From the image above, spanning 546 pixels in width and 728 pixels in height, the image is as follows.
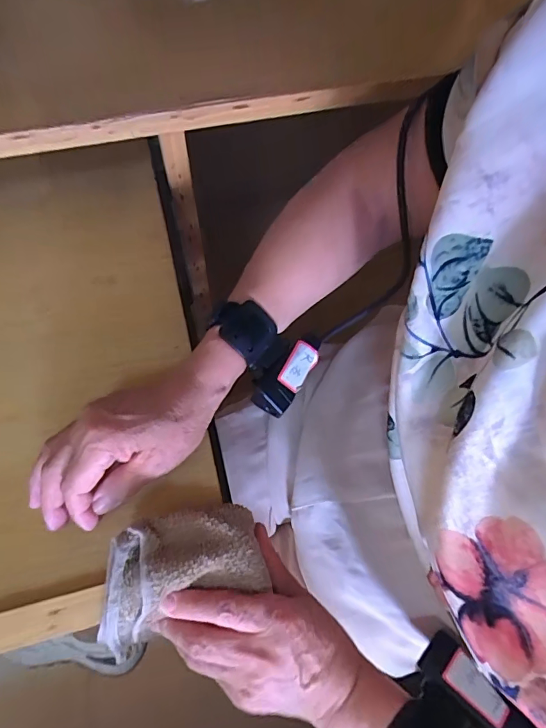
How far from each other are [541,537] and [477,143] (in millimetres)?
180

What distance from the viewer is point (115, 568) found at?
0.882ft

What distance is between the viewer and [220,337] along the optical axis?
0.322 meters

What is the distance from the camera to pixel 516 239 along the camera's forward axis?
0.212 meters

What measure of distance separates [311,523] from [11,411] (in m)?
0.279

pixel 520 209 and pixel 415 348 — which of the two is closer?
pixel 520 209

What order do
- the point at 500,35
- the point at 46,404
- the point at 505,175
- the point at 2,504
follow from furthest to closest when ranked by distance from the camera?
1. the point at 46,404
2. the point at 2,504
3. the point at 500,35
4. the point at 505,175

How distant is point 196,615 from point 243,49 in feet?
1.997

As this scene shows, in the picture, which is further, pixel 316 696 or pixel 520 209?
pixel 316 696

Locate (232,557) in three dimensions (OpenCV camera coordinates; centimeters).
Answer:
(-2.7, 12.6, 28.7)

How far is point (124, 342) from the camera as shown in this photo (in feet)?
1.254

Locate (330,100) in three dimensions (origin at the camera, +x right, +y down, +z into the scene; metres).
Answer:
(0.048, -0.221, 0.368)

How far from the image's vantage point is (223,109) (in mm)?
352

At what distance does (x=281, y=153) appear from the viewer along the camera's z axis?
415 millimetres

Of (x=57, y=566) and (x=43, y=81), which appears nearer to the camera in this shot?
(x=57, y=566)

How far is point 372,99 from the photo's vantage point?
0.378 meters

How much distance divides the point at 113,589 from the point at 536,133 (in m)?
0.326

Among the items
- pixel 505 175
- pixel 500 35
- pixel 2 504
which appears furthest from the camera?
pixel 2 504

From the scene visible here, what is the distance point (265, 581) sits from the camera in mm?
295

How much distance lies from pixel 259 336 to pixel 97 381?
148mm

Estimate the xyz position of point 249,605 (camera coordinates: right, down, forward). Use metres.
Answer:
(-0.015, 0.154, 0.280)

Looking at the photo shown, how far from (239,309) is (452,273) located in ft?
0.504

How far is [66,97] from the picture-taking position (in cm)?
65.5
